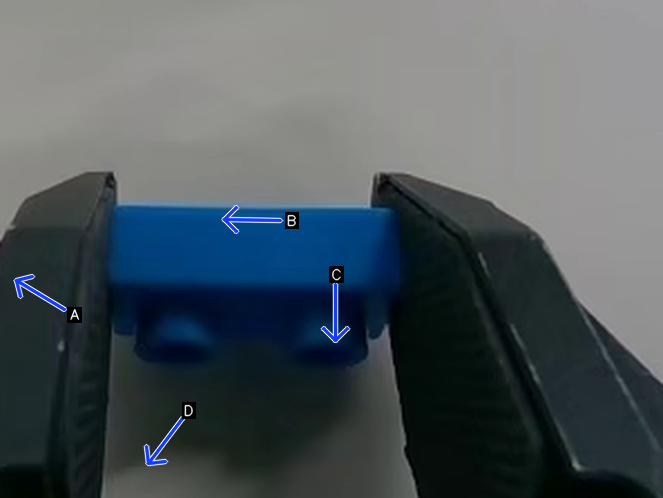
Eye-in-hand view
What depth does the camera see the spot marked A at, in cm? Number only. 7.5
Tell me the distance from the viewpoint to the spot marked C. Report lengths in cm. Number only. 9.8
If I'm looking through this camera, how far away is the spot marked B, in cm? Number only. 9.8
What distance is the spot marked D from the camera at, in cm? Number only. 9.5
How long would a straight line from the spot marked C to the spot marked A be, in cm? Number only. 3.7
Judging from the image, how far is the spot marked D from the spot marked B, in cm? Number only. 2.7
